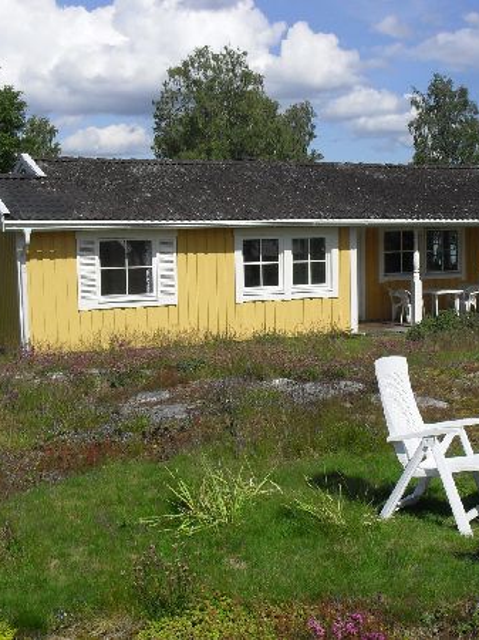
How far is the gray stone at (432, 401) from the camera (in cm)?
1113.3
